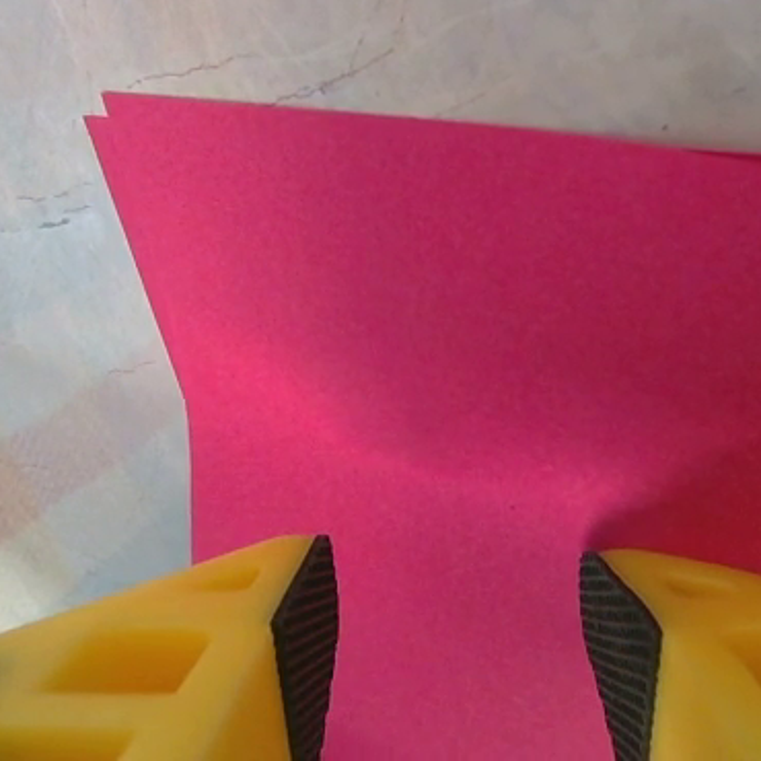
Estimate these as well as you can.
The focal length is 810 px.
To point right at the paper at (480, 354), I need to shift 1 millimeter right and 26 millimeters up.
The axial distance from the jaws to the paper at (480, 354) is 5 millimeters.
